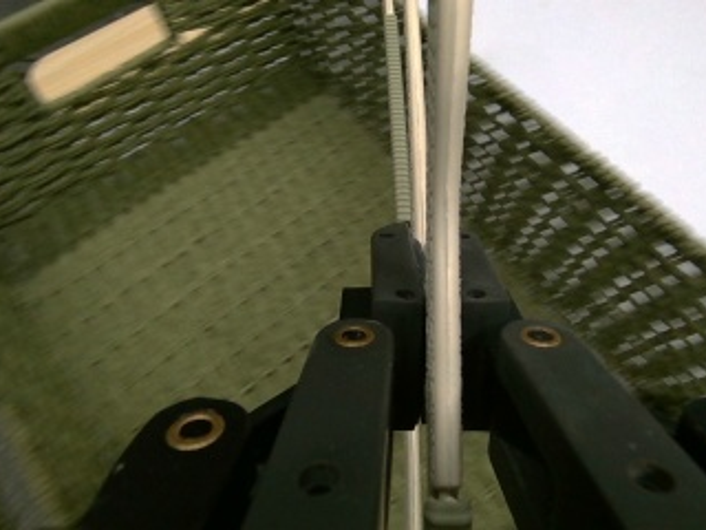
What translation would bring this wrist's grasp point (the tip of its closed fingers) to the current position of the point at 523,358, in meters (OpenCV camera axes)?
(0.007, 0.012, -0.040)

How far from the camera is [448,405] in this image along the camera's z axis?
0.074 meters

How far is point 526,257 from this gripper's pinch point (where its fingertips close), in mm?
188

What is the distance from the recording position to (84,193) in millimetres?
336

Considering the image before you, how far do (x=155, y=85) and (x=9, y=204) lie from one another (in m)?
0.116

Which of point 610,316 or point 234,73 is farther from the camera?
point 234,73

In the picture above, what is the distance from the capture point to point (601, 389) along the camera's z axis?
0.063 m

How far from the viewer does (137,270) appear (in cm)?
31.3

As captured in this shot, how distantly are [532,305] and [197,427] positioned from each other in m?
0.259

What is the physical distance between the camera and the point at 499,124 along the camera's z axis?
0.742ft

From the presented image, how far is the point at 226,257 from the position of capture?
0.313 metres

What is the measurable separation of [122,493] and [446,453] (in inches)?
1.73

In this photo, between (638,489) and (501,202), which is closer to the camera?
(638,489)

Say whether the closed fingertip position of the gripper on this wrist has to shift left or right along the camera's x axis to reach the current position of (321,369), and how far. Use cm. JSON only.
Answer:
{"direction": "left", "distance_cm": 2.3}

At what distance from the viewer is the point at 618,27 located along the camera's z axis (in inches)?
15.42

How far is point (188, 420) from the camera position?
0.211 feet

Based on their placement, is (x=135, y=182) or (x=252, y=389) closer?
(x=252, y=389)

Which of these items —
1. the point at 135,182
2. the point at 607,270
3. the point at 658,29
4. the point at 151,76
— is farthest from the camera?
the point at 658,29

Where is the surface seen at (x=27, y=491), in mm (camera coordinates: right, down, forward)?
(-124, 86, 192)

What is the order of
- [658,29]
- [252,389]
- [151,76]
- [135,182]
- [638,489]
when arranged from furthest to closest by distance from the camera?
1. [658,29]
2. [135,182]
3. [151,76]
4. [252,389]
5. [638,489]

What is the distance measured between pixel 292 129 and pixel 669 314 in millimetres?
267

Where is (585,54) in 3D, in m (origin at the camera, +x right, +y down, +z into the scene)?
(0.193, -0.175, 0.381)

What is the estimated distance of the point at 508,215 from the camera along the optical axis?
26.6cm

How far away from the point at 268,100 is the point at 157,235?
129mm

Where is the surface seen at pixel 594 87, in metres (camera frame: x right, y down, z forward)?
(0.193, -0.142, 0.367)

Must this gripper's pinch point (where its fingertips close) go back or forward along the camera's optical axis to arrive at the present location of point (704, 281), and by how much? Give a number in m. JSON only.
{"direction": "forward", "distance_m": 0.071}

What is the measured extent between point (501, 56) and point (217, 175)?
0.246m
